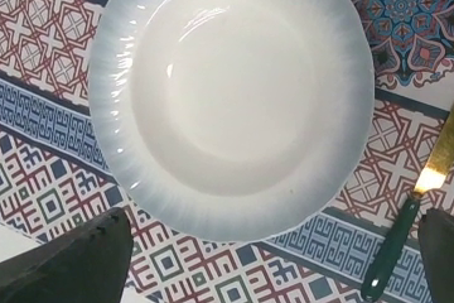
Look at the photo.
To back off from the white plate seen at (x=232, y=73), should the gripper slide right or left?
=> right
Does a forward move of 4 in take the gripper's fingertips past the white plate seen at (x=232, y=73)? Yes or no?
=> no
